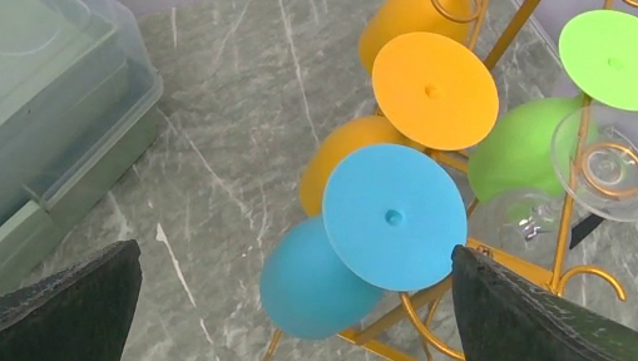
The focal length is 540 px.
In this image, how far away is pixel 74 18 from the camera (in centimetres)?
43.6

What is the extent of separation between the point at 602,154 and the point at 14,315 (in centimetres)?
30.0

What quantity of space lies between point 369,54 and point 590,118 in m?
0.23

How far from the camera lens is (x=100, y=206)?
0.58 metres

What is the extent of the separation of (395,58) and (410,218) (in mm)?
94

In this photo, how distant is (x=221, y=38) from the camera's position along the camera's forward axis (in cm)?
70.0

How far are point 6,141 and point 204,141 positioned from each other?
25.7 cm

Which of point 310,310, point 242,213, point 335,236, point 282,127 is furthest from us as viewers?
point 282,127

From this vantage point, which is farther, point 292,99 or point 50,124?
point 292,99

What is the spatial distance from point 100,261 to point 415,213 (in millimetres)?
175

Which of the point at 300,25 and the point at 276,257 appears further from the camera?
the point at 300,25

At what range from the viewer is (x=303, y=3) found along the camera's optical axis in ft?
2.46

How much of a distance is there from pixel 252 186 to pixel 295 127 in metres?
0.10

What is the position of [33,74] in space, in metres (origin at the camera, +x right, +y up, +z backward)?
(-0.216, 0.080, -0.406)

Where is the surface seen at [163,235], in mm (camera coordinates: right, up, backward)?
(-168, -59, -582)

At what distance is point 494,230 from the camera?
392mm

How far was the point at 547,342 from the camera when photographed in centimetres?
8.7

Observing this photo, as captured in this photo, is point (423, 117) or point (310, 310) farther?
point (310, 310)

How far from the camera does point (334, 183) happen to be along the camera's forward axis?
263mm

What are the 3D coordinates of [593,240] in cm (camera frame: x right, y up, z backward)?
(34.5, -7.5, -67.7)

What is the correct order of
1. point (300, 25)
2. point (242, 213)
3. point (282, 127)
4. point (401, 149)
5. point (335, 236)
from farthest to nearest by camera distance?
point (300, 25) > point (282, 127) > point (242, 213) > point (401, 149) > point (335, 236)

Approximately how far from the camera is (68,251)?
556mm

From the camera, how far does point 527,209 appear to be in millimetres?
375
